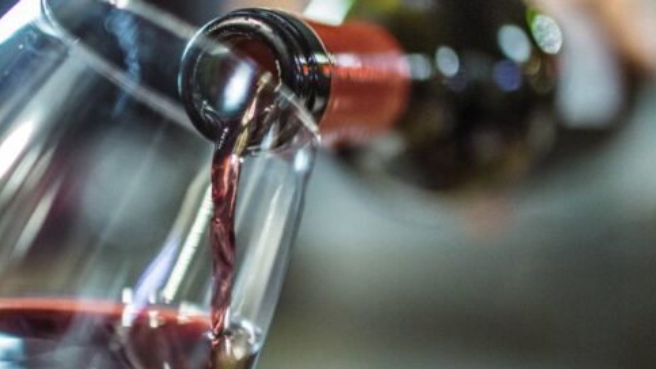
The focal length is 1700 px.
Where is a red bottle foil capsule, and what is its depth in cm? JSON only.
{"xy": [361, 80], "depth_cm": 37.9}
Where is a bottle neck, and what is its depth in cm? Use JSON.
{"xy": [317, 68], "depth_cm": 34.9}
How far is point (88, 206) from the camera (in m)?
0.330
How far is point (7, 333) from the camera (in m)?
0.309
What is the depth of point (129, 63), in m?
0.326
